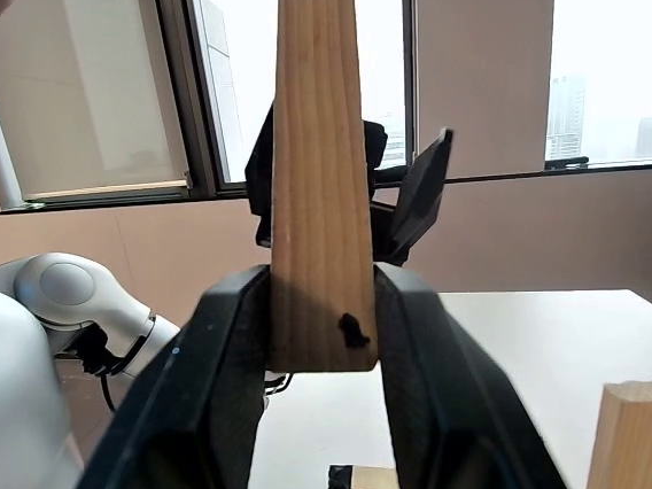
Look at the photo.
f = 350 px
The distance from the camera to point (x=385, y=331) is 8.4 cm.
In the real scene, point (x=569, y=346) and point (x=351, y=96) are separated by 69.9 cm, point to point.
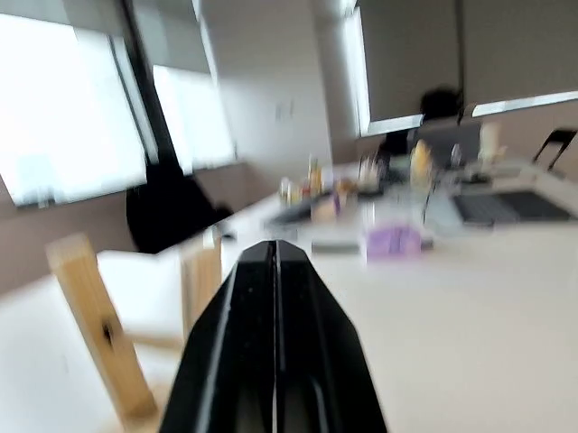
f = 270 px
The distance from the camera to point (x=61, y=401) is 38.9 cm.
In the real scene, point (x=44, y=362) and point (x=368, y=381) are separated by 64.4 cm, point to point.
